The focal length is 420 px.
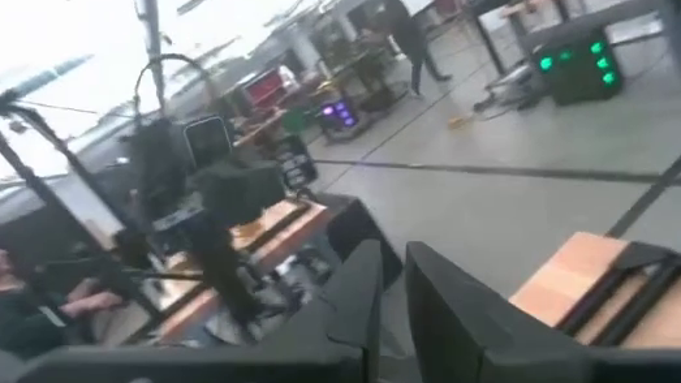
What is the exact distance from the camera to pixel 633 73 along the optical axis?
9.080 feet

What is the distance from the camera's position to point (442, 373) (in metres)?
0.079

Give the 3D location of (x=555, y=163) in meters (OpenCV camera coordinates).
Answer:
(1.290, -0.168, 2.455)

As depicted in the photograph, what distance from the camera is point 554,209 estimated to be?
2.119 meters

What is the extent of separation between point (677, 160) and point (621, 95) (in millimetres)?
956

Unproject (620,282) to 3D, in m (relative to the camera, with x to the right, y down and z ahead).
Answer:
(0.396, 0.128, 0.570)

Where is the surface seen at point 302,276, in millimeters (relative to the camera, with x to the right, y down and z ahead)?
(-241, 554, 2735)

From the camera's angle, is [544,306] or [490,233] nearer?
[544,306]

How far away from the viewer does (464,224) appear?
247.8 cm

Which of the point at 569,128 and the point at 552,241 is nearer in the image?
the point at 552,241

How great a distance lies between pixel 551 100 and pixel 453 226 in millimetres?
1482

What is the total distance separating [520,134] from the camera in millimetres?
3023

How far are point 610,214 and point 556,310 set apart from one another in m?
1.558

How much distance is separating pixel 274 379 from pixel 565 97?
11.064 ft

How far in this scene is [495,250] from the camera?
2.114 m

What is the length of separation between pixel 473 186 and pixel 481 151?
499 mm

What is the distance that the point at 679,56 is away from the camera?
2.560 m

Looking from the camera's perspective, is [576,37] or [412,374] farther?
[576,37]

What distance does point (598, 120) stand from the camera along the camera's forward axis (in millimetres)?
2576

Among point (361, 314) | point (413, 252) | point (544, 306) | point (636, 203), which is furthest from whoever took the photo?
point (636, 203)

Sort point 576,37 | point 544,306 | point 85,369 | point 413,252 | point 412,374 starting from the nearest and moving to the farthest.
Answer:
point 85,369 < point 413,252 < point 412,374 < point 544,306 < point 576,37

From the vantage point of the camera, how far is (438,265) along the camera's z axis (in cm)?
8.8

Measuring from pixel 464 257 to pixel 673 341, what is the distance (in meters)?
1.784
